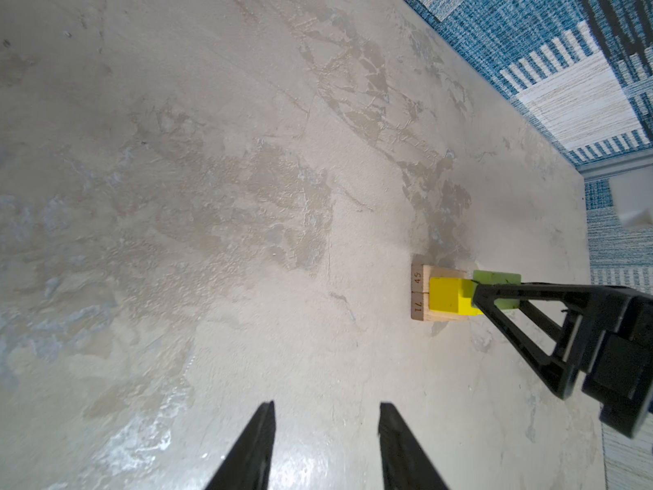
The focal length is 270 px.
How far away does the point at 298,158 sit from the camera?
0.213 m

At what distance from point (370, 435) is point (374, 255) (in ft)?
0.457

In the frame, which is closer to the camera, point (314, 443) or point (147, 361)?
point (147, 361)

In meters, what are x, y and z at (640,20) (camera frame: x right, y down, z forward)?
(0.402, -0.268, 0.341)

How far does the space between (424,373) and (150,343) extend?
0.237 metres

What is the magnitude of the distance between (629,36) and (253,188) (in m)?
0.541

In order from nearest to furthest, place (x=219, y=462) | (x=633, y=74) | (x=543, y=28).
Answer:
(x=219, y=462)
(x=543, y=28)
(x=633, y=74)

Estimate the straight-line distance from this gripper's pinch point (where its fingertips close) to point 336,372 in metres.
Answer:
0.129

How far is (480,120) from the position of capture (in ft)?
1.251

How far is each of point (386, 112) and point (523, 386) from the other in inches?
15.34

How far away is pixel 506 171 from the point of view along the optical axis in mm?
411

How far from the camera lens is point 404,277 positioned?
10.57 inches

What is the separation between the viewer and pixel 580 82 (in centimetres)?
43.6

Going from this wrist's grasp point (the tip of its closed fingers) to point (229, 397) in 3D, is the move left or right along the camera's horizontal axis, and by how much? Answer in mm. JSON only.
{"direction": "left", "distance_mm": 60}

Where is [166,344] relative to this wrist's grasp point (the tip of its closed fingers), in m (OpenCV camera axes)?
(-0.090, 0.004, 0.062)

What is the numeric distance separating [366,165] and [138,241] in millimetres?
186

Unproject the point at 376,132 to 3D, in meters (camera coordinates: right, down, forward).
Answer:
(0.048, -0.103, 0.263)

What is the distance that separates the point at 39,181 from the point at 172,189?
2.24 inches

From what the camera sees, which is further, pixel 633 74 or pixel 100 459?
pixel 633 74

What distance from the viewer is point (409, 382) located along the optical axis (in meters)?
0.261

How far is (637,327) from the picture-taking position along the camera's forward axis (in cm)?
14.3

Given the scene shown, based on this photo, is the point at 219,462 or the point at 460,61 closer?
the point at 219,462

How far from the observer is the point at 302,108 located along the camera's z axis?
21.9cm

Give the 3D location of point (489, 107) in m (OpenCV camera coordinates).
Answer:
(0.244, -0.193, 0.401)

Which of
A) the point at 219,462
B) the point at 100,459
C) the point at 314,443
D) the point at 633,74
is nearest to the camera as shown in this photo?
the point at 100,459

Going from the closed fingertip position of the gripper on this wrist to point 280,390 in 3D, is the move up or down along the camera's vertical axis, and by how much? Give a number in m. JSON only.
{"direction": "down", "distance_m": 0.045}

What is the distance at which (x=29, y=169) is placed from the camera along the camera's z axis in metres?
0.132
